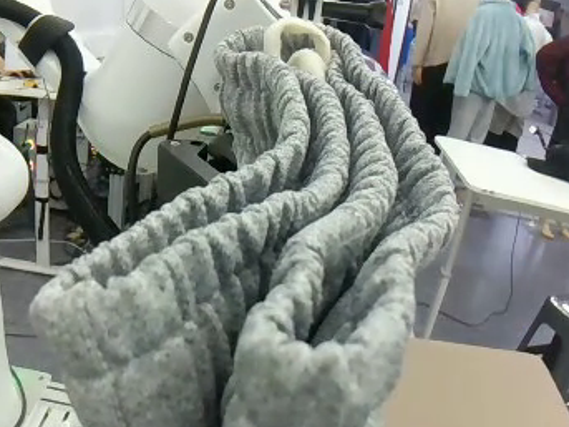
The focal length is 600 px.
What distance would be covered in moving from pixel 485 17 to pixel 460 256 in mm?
1514

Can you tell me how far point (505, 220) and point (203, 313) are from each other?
444.0cm

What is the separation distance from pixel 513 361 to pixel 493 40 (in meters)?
3.180

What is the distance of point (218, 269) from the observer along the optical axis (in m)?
0.074

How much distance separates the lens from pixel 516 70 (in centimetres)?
369.5

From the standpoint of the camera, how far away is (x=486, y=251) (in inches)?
141.70

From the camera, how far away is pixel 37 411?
31.41 inches

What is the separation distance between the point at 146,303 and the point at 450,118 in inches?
162.52

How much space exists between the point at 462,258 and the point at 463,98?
1.095 meters

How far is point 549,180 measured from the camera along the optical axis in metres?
1.991

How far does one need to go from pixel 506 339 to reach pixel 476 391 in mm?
2046

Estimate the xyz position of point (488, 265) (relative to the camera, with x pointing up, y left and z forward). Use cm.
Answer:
(-28.8, -120.3, 340.4)

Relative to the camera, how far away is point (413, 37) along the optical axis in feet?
13.501

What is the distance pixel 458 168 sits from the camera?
1.896 m

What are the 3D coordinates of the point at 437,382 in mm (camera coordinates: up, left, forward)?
(-234, -216, 804)

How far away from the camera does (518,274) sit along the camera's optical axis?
10.997 feet

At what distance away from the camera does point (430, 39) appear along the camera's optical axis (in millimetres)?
4003

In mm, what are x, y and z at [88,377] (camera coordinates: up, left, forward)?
(-19, 23, 66)
